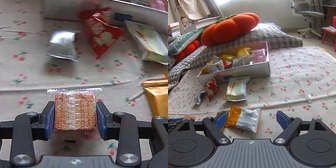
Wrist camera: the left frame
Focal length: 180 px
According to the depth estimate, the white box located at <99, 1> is 25.0 cm from the camera.
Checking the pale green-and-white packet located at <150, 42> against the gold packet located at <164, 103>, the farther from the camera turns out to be the pale green-and-white packet.
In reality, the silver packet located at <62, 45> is 3.1 cm wide.
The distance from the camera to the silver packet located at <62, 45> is 20.9 cm.
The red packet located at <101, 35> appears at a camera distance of 22.9 cm.
